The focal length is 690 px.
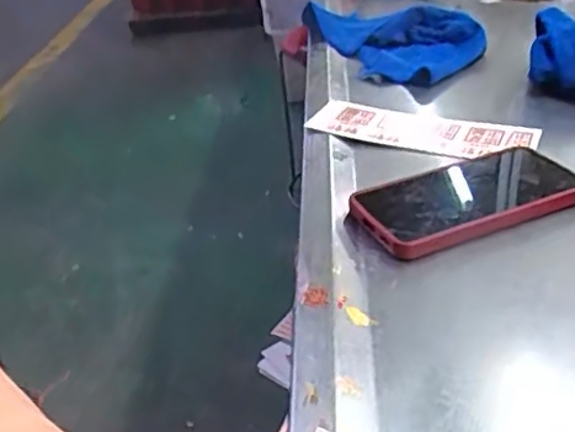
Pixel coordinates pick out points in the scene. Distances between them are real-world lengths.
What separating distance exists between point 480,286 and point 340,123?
0.250m

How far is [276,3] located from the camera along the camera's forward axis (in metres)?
2.408

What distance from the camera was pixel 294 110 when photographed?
2.227 m

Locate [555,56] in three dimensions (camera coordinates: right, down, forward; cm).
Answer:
(27.3, -16.3, 69.7)

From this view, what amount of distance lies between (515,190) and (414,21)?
358 millimetres

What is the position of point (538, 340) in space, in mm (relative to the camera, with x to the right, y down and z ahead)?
(149, 74, 401)

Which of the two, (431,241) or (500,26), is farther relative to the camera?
(500,26)

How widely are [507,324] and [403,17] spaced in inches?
20.88

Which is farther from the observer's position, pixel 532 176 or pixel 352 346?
pixel 532 176

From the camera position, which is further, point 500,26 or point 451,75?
point 500,26

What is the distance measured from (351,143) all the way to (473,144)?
10.7 cm

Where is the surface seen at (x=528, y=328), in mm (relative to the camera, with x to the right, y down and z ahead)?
(146, 68, 408)

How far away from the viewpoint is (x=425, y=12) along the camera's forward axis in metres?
0.815

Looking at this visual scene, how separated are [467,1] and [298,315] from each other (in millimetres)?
809

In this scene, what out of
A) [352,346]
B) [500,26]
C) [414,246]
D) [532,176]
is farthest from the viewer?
[500,26]

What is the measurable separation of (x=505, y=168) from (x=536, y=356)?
7.85 inches

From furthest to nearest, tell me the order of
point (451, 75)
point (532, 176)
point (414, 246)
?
point (451, 75) > point (532, 176) > point (414, 246)

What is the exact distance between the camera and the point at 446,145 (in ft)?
2.006

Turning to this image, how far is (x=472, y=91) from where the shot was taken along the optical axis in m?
0.757

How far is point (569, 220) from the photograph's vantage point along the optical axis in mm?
501

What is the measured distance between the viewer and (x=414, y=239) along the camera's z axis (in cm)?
45.9

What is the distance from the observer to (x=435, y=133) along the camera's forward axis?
0.634 m

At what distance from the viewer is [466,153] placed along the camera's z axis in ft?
1.942
